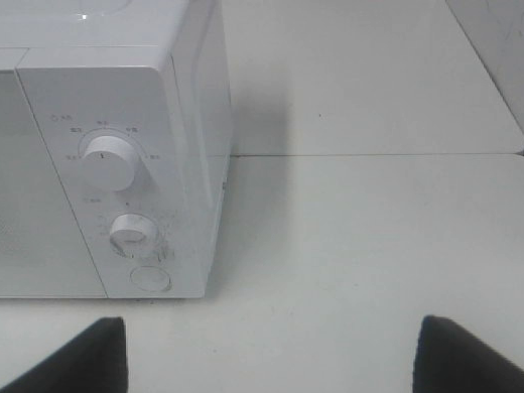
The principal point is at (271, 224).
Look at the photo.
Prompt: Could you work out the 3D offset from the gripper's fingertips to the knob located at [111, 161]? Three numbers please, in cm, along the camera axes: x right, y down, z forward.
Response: (-10.8, -7.2, 22.1)

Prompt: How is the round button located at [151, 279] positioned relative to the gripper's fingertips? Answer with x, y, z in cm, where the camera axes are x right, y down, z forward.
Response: (-10.8, 2.1, 33.6)

